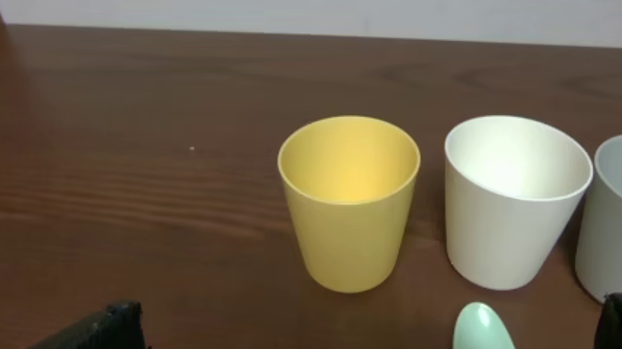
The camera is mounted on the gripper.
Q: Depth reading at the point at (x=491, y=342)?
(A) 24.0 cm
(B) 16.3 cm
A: (A)
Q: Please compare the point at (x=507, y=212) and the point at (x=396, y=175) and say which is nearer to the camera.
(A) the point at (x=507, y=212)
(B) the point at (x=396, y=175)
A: (A)
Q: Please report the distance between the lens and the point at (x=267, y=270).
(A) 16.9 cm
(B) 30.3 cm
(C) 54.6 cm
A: (B)
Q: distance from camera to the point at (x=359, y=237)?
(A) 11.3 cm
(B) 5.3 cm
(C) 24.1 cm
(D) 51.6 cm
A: (C)
